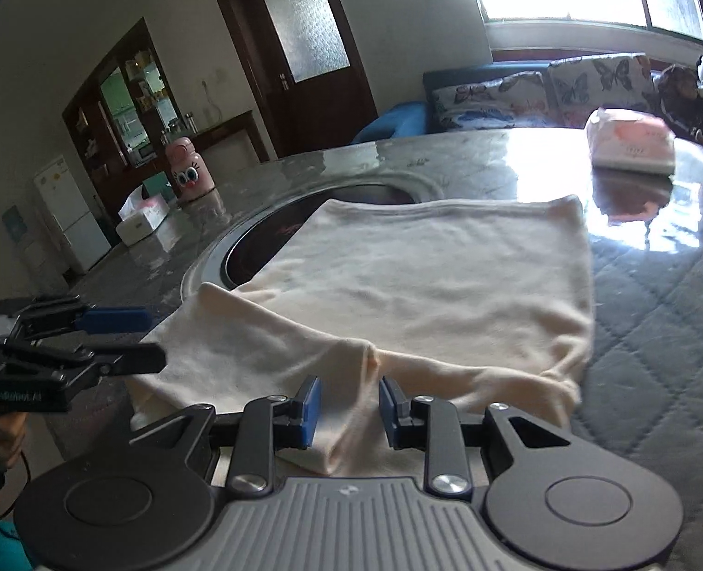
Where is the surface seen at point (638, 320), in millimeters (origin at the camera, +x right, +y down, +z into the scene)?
(177, 19, 155)

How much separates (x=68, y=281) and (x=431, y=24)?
447.7 centimetres

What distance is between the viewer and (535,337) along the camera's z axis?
0.556 feet

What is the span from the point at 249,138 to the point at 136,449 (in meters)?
2.636

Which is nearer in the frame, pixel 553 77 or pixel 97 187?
pixel 553 77

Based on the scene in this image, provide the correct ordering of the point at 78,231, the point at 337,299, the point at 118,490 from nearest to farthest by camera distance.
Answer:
the point at 118,490 < the point at 337,299 < the point at 78,231

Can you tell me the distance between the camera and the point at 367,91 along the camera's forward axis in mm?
1887

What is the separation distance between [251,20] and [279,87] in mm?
631

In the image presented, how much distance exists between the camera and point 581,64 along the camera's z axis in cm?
113.6

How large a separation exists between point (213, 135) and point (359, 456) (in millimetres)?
2347

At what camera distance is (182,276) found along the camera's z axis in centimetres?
39.2

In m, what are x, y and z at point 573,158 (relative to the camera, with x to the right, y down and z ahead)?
(0.288, -0.168, 0.355)

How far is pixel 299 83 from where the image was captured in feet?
7.188

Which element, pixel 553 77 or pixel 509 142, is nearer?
pixel 509 142

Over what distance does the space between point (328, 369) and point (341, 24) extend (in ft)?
7.371

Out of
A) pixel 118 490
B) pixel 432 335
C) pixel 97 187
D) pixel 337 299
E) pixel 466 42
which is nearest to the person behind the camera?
pixel 118 490

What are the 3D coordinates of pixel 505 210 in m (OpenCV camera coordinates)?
(0.138, -0.068, 0.280)

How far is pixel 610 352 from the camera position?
0.147 metres

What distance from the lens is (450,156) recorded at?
1.492ft

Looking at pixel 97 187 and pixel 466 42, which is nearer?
pixel 466 42

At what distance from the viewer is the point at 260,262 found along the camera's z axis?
1.180 ft

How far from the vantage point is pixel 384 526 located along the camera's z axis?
43mm

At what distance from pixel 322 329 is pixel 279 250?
0.542 ft
